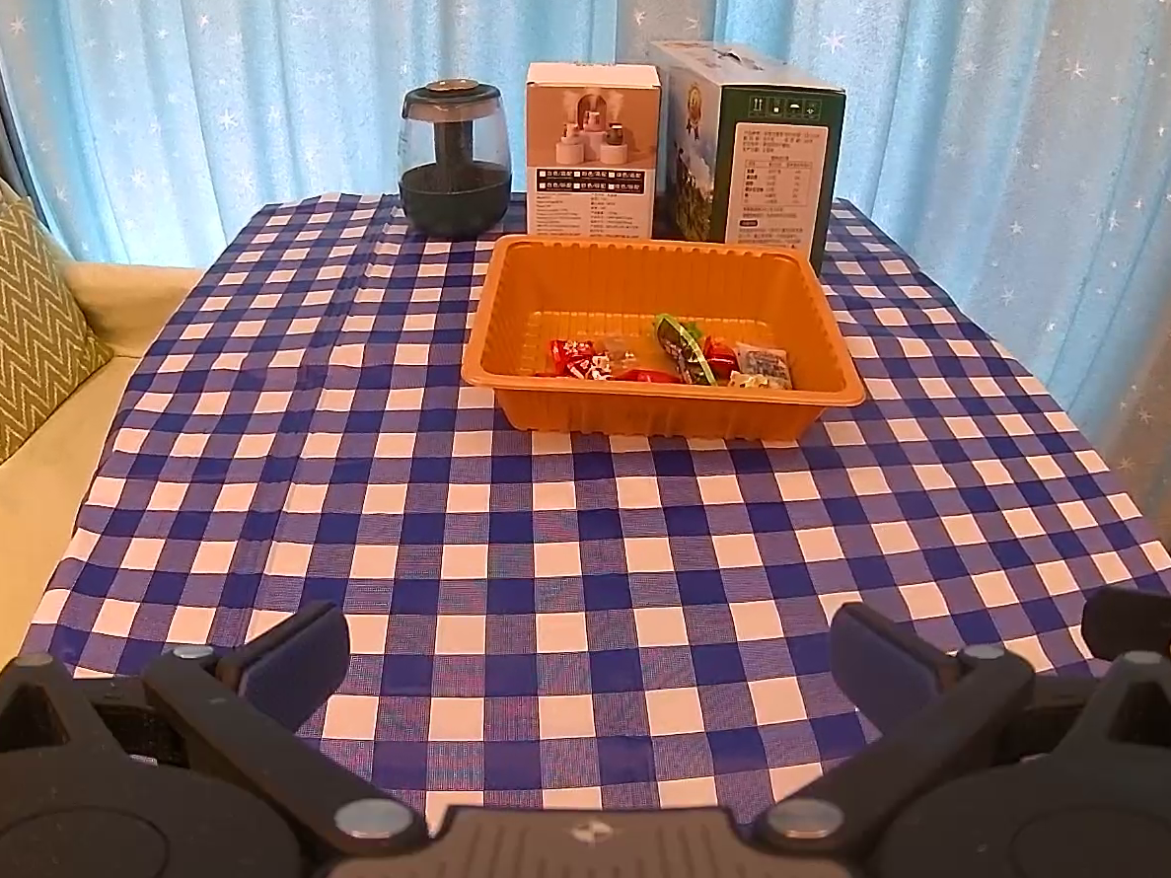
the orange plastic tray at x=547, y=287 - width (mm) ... 272
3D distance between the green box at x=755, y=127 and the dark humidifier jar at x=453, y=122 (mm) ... 321
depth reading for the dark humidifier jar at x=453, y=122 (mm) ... 732
